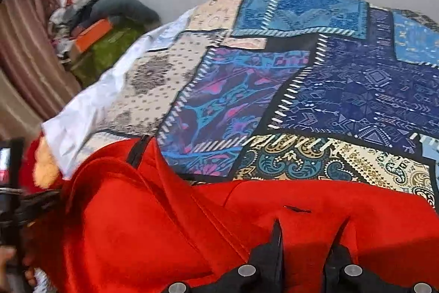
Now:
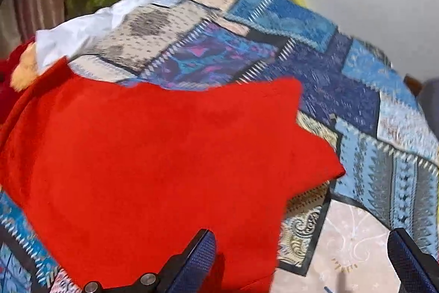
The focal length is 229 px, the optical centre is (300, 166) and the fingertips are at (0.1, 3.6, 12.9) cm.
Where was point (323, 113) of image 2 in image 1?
[401, 136]
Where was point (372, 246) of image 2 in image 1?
out of view
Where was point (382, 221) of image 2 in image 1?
out of view
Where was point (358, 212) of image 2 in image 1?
out of view
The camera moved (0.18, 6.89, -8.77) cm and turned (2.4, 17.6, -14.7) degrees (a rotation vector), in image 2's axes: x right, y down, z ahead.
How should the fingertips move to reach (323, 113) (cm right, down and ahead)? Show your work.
Same point in image 1: (401, 136)
Lens distortion: small
Corrected for the turn = (401, 136) rotated by (-2.4, -17.6, 14.7) degrees = (328, 164)
Shift in y = 164 − 113 = 51 px
Pixels from centre = 164 − 166 = -2 px
Depth = (focal length × move down − pixels from centre × move ahead) / shift = (229 × 6.89 − (-2) × (-8.77)) / 51 = (1577.81 − 17.54) / 51 = 1560.27 / 51 = 30.6 cm
Right of the camera = (x − centre x) × depth / focal length = (323 − 300) × 30.6 / 229 = 3.1 cm
Down from the camera = (y − centre y) × depth / focal length = (113 − 166) × 30.6 / 229 = -7.1 cm
Offset = (right, down, depth) − fingertips = (3.1, -7.1, 30.6) − (0.1, 3.6, 12.9) = (3.0, -10.7, 17.7) cm
Between the fingers? no
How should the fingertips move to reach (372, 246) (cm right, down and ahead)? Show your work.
Same point in image 1: out of view, so can't triangulate
Estimated depth ≈ 20.5 cm
Right of the camera ≈ 6.9 cm
Down from the camera ≈ 7.8 cm
Offset = (right, down, depth) − fingertips = (6.9, 7.8, 20.5) − (0.1, 3.6, 12.9) = (6.8, 4.2, 7.6) cm
Between the fingers? no
